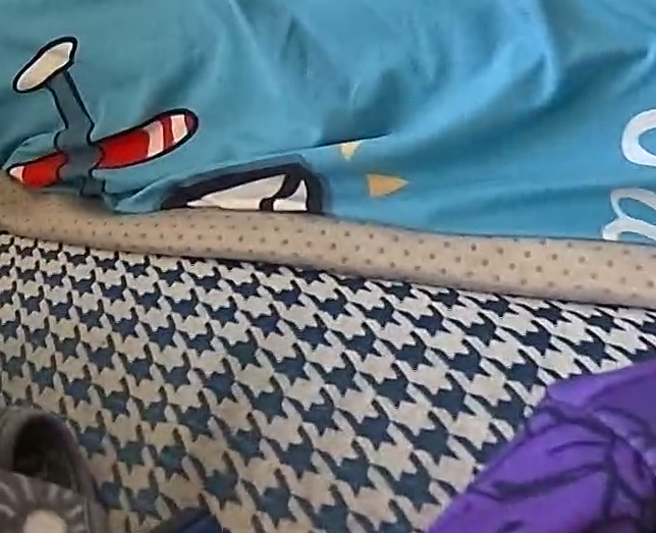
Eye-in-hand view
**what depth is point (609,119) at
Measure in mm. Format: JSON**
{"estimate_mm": 332}

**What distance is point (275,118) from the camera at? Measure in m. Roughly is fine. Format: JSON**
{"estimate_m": 0.40}

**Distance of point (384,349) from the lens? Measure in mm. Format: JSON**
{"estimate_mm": 334}

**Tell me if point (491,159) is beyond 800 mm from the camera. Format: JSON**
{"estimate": false}

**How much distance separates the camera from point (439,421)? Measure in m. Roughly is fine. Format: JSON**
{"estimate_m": 0.29}

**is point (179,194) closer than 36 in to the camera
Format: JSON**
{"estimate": true}

